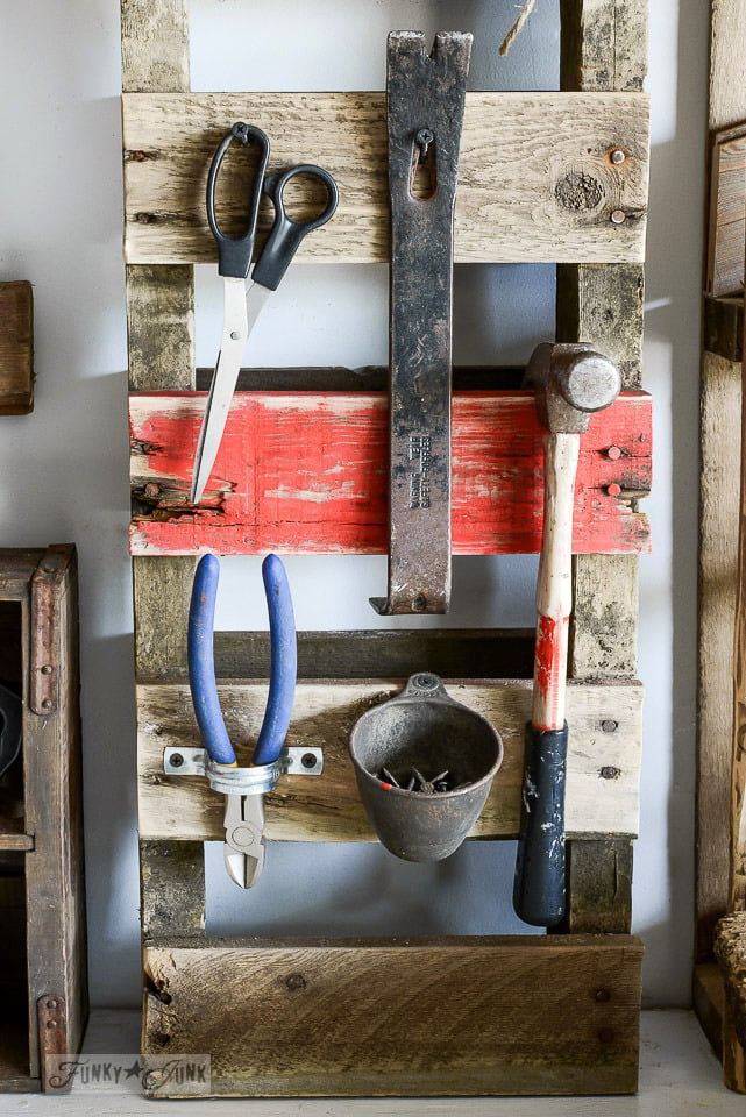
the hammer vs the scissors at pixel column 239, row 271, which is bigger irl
The hammer.
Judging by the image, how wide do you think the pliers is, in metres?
My estimate is 0.053 meters.
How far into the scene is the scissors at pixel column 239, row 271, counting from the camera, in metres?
Depth: 0.990 meters.
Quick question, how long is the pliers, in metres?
Around 0.183 meters long.
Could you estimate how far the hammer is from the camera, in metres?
Close to 1.031 meters.
